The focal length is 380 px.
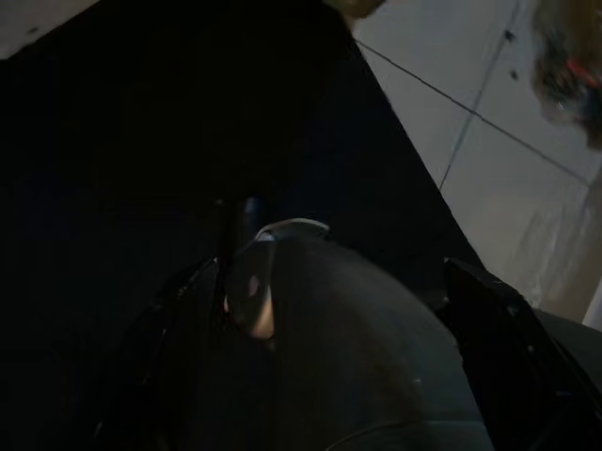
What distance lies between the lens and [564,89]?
83.6cm

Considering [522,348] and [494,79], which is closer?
[522,348]

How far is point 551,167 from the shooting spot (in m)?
0.869

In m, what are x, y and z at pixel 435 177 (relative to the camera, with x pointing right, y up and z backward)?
(0.254, 0.093, -0.748)

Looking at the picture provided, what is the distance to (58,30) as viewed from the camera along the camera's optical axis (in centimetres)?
51.9

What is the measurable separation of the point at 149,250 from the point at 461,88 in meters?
0.655

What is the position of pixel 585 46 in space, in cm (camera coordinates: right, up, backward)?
(56.8, 36.3, -77.6)

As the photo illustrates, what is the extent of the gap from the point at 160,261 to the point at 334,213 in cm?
29.3

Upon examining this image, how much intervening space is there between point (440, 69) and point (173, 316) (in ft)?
2.581

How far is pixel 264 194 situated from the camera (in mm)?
620

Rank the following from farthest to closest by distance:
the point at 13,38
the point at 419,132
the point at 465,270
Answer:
the point at 419,132
the point at 13,38
the point at 465,270

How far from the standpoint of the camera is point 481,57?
0.772m

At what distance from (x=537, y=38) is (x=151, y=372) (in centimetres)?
97.4

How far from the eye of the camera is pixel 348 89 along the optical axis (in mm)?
659

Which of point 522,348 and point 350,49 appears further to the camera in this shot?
point 350,49

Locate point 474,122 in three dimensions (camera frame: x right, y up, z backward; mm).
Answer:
(344, 209, -779)

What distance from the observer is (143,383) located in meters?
0.066

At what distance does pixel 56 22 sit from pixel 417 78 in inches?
23.04

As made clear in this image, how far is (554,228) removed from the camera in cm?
87.3

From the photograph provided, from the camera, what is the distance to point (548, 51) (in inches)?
31.80

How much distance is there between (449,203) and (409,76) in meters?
0.258

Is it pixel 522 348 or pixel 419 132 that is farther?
pixel 419 132

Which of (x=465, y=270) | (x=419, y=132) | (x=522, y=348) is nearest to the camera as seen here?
(x=522, y=348)
